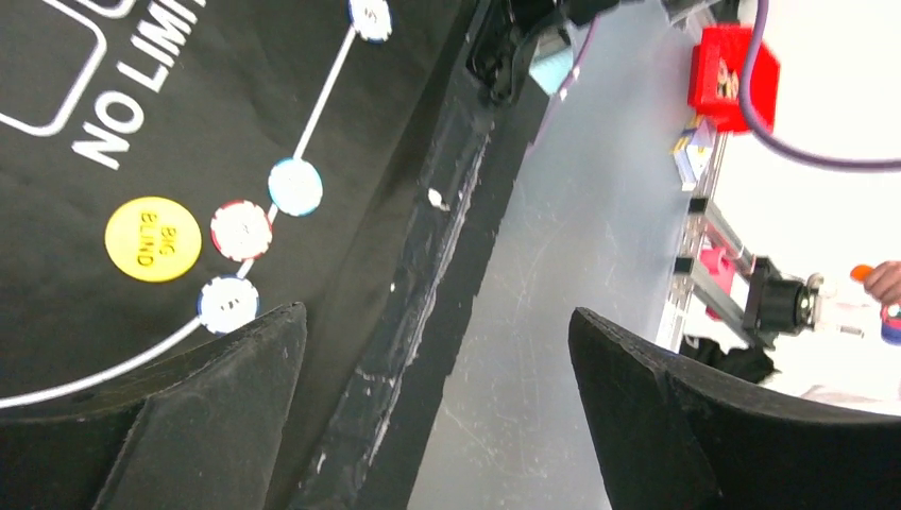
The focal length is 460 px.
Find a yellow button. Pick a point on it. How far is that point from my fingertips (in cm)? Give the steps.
Where the fingertips would meet: pixel (434, 314), depth: about 14.9 cm
Yellow button: pixel (154, 239), depth: about 28.0 cm
Forward = object depth - fingertip depth = 28.0 - 14.9 = 13.1 cm
Right of the fingertips: about -17.4 cm
Down from the fingertips: about -3.0 cm
Total distance = sqrt(forward^2 + right^2 + down^2) = sqrt(13.1^2 + (-17.4)^2 + (-3.0)^2) = 22.0 cm
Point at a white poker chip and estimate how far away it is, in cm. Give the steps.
Position in the image: (239, 225)
Opposite edges: (227, 203), (255, 258)
Size in the image = sqrt((255 - 227)^2 + (258 - 203)^2) = 62 px
True size: about 4.1 cm
Depth = focal length * true size / size in the image = 460 * 4.1 / 62 = 30.4 cm
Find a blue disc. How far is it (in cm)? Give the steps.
Position in the image: (295, 181)
Opposite edges: (295, 159), (295, 216)
Size in the image = 216 - 159 = 57 px
True size: about 4.1 cm
Depth = focal length * true size / size in the image = 460 * 4.1 / 57 = 33.1 cm
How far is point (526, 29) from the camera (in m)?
0.457
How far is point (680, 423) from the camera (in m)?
0.080
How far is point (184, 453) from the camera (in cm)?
8.0
